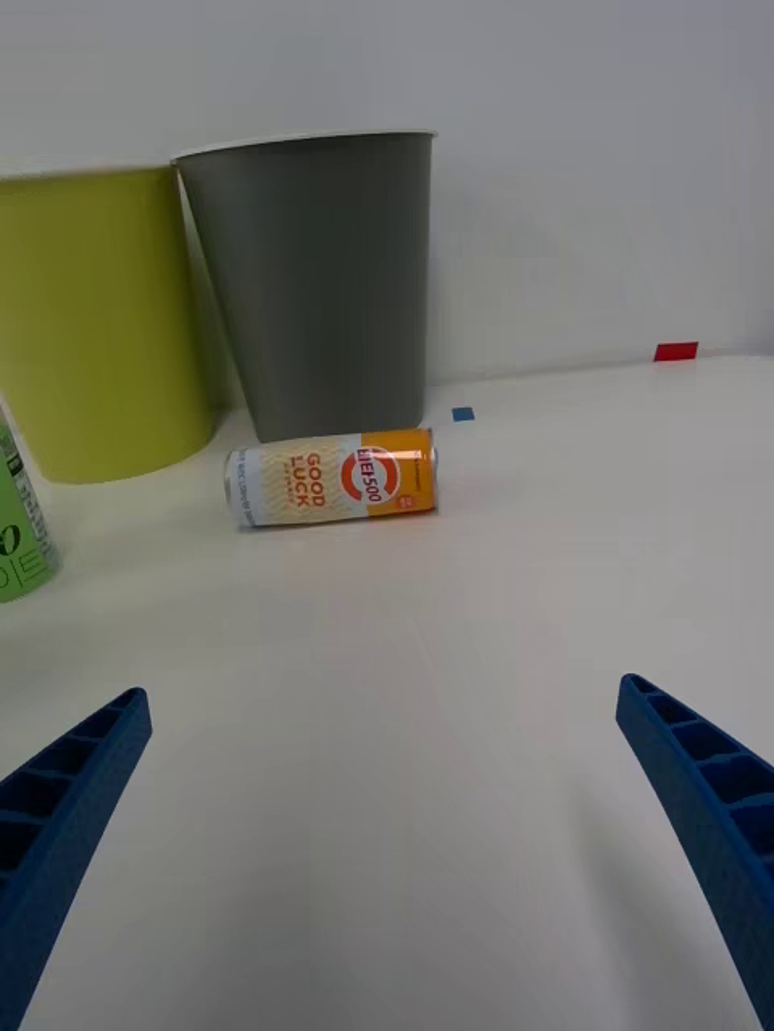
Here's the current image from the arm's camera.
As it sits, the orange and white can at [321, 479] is 2.1 in tall.
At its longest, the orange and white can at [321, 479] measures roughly 5.1 in.
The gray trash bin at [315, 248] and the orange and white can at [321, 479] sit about 6.9 in from each other.
